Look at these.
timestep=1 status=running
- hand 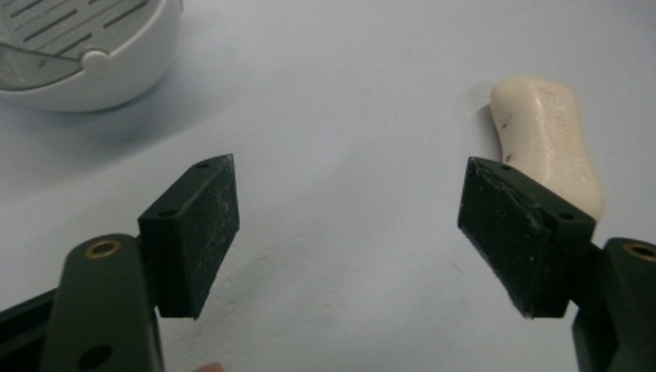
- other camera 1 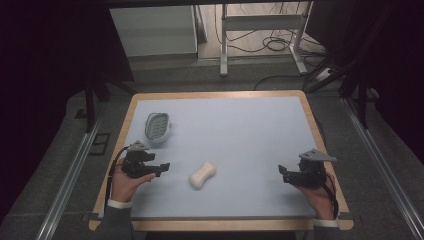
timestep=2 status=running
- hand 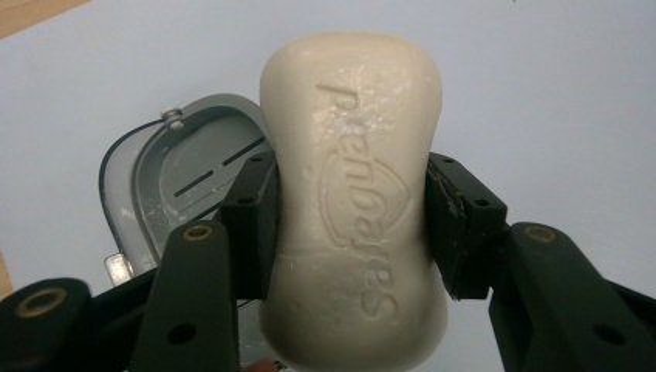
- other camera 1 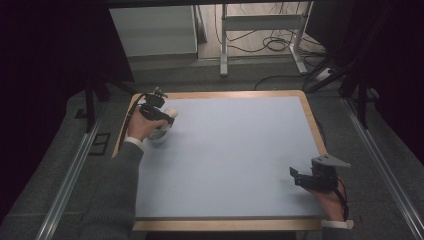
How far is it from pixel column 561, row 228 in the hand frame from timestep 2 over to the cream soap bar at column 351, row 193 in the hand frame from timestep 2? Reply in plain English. Pixel column 561, row 228 in the hand frame from timestep 2 and the cream soap bar at column 351, row 193 in the hand frame from timestep 2 are 0.178 meters apart.
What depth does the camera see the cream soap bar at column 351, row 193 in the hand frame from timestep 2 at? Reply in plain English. Relative to the camera, the cream soap bar at column 351, row 193 in the hand frame from timestep 2 sits at a depth of 0.085 meters.
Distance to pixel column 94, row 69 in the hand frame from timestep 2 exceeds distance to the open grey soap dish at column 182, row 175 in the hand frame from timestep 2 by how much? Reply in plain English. From the camera, pixel column 94, row 69 in the hand frame from timestep 2 is more distant than the open grey soap dish at column 182, row 175 in the hand frame from timestep 2 by 0.040 meters.
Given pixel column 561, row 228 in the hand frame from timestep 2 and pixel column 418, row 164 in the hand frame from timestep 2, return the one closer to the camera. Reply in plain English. Comparing pixel column 561, row 228 in the hand frame from timestep 2 with pixel column 418, row 164 in the hand frame from timestep 2, the nearer to the camera is pixel column 418, row 164 in the hand frame from timestep 2.
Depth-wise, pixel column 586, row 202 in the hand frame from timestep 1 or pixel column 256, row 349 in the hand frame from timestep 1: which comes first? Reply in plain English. Of pixel column 586, row 202 in the hand frame from timestep 1 and pixel column 256, row 349 in the hand frame from timestep 1, nearest the camera position is pixel column 256, row 349 in the hand frame from timestep 1.
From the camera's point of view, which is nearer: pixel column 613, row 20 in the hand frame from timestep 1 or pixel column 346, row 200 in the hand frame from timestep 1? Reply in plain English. Of pixel column 613, row 20 in the hand frame from timestep 1 and pixel column 346, row 200 in the hand frame from timestep 1, the camera is closer to pixel column 346, row 200 in the hand frame from timestep 1.
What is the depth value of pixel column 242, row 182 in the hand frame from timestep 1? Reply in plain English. From where the picture was taken, pixel column 242, row 182 in the hand frame from timestep 1 is about 0.162 meters away.
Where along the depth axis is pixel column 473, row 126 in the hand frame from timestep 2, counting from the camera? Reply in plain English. Along the camera's viewing axis, pixel column 473, row 126 in the hand frame from timestep 2 is 0.210 meters out.
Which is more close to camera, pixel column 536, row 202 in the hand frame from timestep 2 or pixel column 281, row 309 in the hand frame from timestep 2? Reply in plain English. Out of pixel column 536, row 202 in the hand frame from timestep 2 and pixel column 281, row 309 in the hand frame from timestep 2, closest to the camera is pixel column 281, row 309 in the hand frame from timestep 2.
